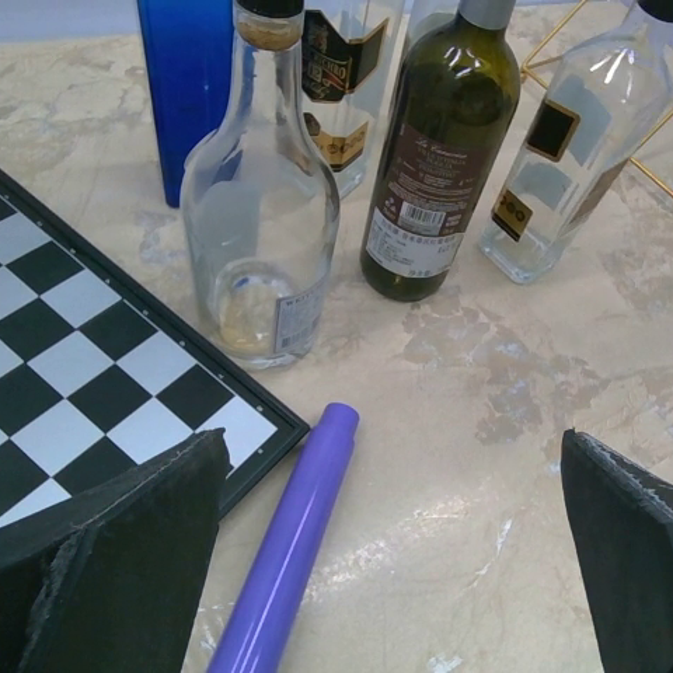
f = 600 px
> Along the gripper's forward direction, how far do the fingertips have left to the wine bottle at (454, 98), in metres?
0.251 metres from the fingertips.
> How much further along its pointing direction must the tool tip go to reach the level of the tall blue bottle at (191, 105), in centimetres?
Roughly 31.9 centimetres.
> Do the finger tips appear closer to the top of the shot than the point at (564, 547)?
Yes.
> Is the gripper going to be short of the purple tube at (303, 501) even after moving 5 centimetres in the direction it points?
Yes.
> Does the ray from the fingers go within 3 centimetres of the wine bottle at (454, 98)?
No.
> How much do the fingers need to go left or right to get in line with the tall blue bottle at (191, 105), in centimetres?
It comes to 15.4 centimetres left.
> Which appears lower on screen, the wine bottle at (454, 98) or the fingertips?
The fingertips are lower in the frame.
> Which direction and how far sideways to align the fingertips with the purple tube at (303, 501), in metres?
Something like 0.064 metres left.
